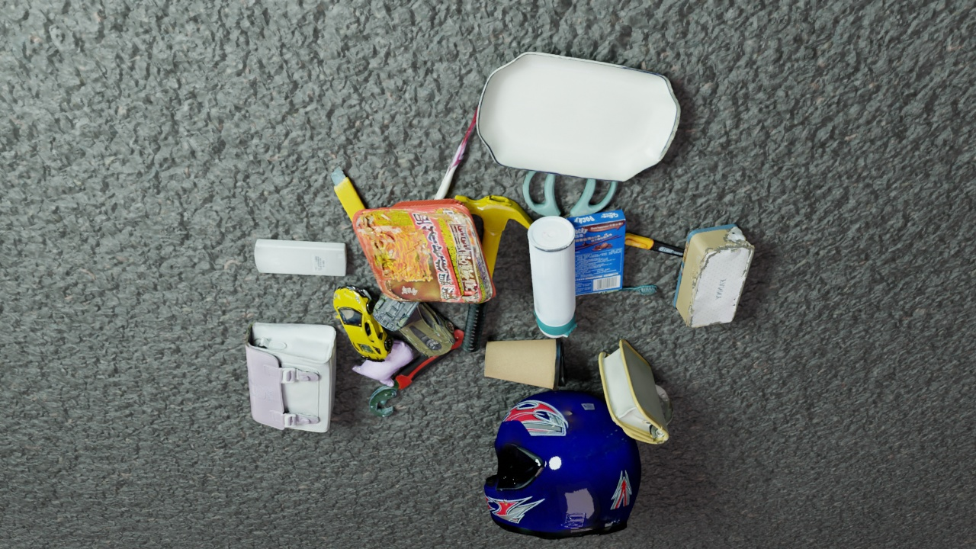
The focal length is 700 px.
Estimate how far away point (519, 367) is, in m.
1.154
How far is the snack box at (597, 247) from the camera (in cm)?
106.9
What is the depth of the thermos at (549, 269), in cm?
106.2
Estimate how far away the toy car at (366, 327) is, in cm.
112.9
